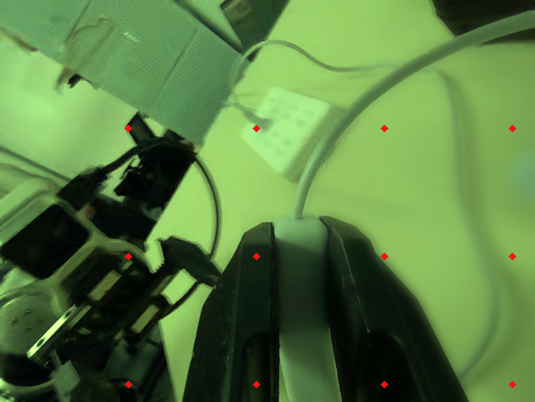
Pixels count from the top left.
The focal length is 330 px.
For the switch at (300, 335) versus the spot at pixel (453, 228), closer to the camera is the switch at (300, 335).
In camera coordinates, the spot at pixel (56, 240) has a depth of 0.191 m.
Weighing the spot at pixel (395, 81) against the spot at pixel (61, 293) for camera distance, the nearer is the spot at pixel (395, 81).
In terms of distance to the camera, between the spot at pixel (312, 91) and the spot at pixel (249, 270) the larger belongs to the spot at pixel (312, 91).
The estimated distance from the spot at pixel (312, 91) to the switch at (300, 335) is 0.379 m.
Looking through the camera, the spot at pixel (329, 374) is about 0.084 m away.
